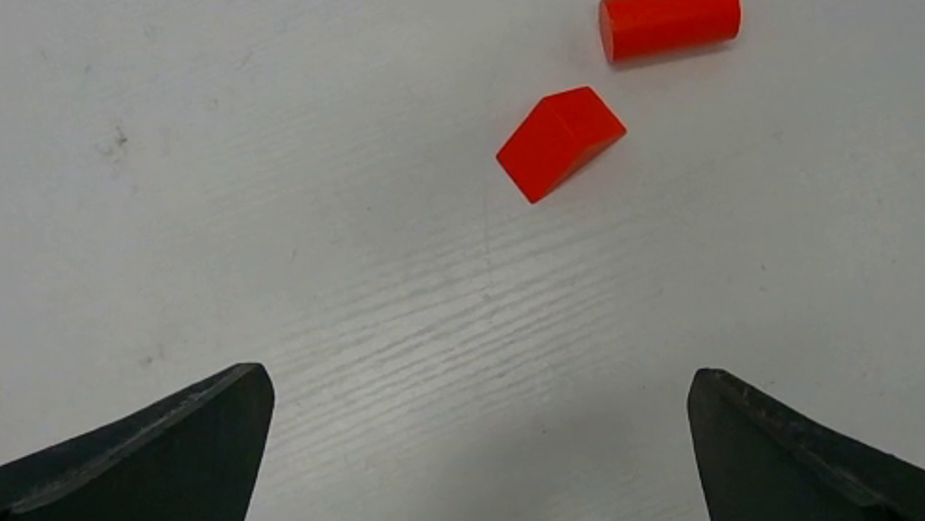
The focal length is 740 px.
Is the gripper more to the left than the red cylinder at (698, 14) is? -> Yes.
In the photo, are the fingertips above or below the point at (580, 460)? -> Above.
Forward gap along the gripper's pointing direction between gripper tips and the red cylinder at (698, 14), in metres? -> 0.176 m.
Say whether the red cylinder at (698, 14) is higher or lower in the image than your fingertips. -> Higher.
